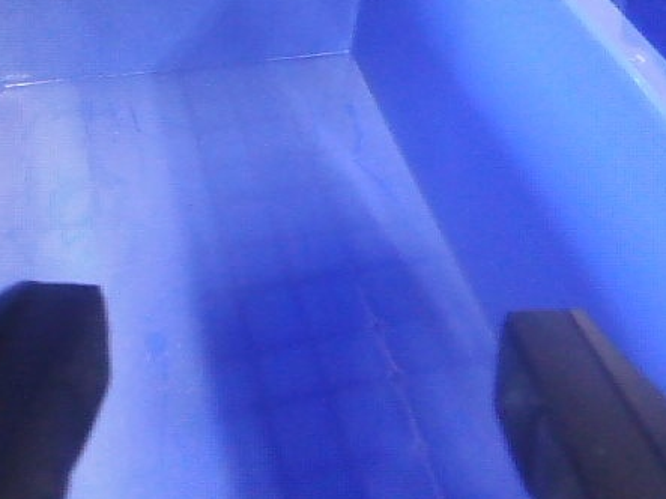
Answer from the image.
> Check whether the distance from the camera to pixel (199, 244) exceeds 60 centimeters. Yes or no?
No
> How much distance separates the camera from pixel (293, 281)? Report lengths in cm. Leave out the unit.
39.4
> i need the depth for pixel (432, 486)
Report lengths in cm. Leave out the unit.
33.7
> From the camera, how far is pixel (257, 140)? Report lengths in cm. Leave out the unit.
45.3
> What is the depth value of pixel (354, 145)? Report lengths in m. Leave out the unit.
0.458
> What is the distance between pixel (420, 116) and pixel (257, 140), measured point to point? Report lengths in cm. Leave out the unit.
10.2
